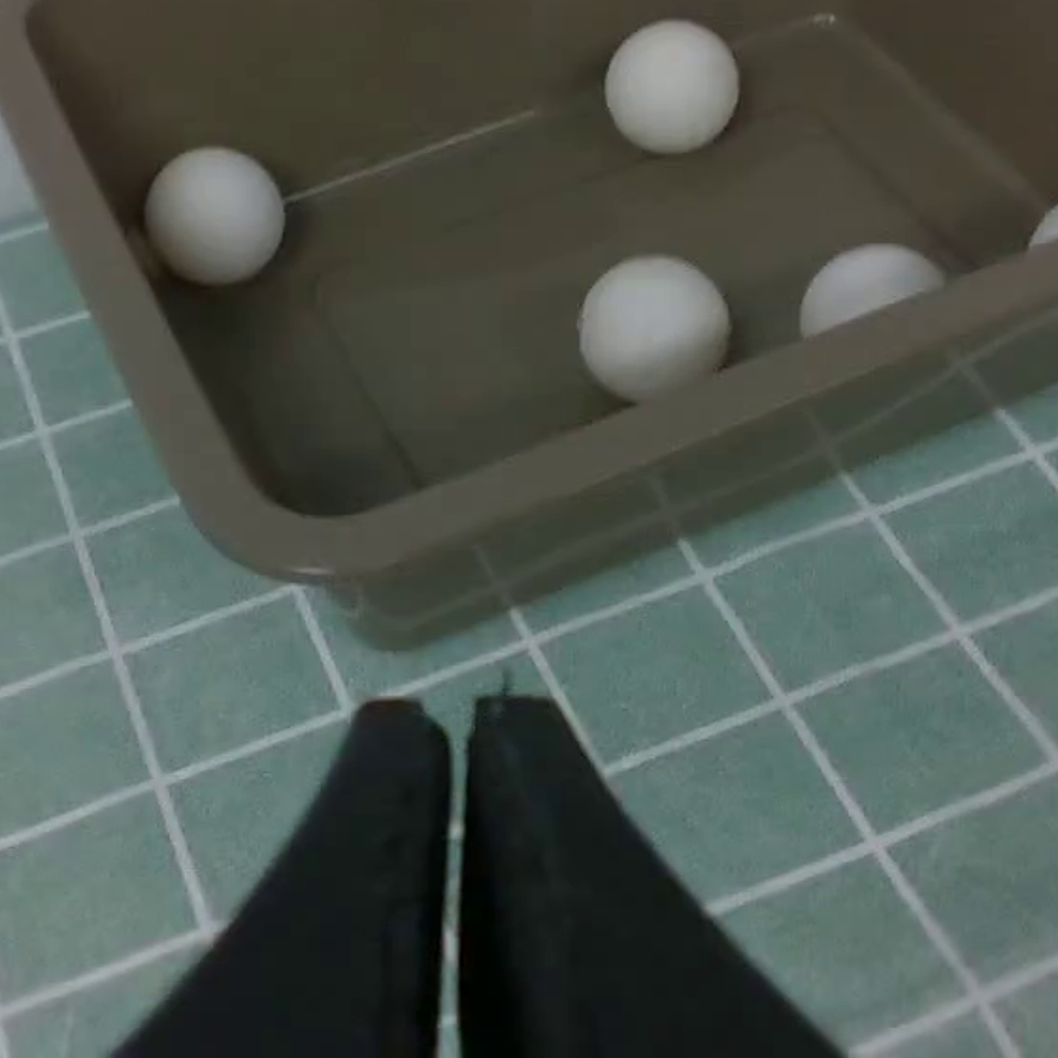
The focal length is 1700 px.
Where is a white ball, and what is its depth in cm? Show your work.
Position in the image: (676, 70)
Edges: (606, 87), (738, 87)
Size in the image = 738 − 606 = 132 px
Physical size ≈ 3.8 cm
Depth = focal length × physical size / size in the image = 1700 × 3.8 / 132 = 48.9 cm
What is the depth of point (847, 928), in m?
0.361
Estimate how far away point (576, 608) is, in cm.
41.4
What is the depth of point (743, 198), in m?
0.500
